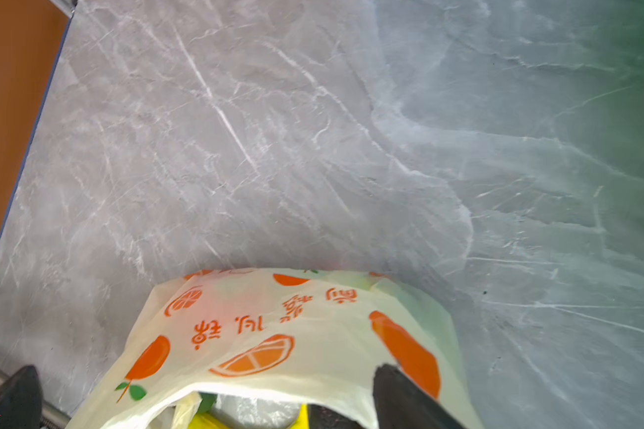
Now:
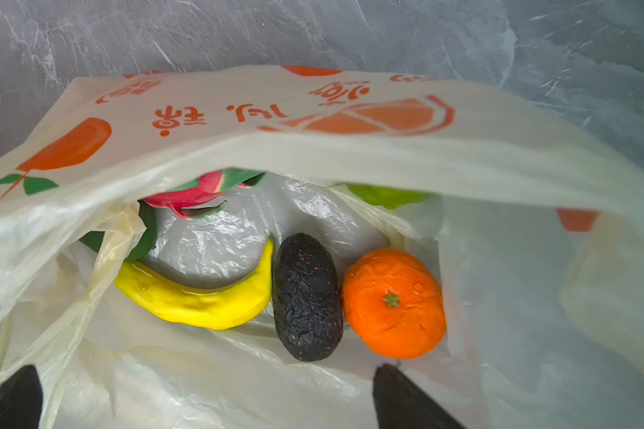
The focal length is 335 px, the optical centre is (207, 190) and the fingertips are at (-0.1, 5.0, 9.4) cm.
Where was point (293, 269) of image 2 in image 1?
[319, 421]
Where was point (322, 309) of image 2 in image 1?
out of view
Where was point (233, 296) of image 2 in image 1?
out of view
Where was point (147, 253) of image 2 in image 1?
[211, 406]
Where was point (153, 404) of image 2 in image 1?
out of view
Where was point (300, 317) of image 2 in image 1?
out of view
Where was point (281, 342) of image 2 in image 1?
out of view
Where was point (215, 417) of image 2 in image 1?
out of view
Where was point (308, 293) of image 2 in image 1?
out of view
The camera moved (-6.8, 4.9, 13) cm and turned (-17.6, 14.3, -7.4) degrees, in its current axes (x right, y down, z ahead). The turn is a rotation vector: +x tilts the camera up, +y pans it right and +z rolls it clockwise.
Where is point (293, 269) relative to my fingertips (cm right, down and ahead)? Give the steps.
Same point in image 1: (319, 421)
Lens distortion: small
Without the rotation = (319, 421) rotated by (17.6, -14.3, 7.4) degrees = (203, 292)
Parallax in x = 203 - 293 = -90 px
Pixels from centre = 203 - 207 = -4 px
Depth = (focal length × move right - pixels from centre × move ahead) / parallax = (335 × (-6.8) - (-4) × 13) / (-90) = (-2278 - (-52)) / (-90) = -2226 / (-90) = 24.7 cm
Right of the camera ≈ 6.4 cm
Down from the camera ≈ 5.5 cm
From the fingertips = (right, down, depth) - fingertips = (6.4, 5.5, 24.7) - (-0.1, 5.0, 9.4) = (6.5, 0.5, 15.3) cm
Between the fingers? no
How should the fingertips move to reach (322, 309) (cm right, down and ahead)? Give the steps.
Same point in image 1: out of view, so can't triangulate
Depth ≈ 24.6 cm
Right of the camera ≈ 8.5 cm
Down from the camera ≈ 8.2 cm
From the fingertips = (right, down, depth) - fingertips = (8.5, 8.2, 24.6) - (-0.1, 5.0, 9.4) = (8.6, 3.2, 15.2) cm
Between the fingers? no
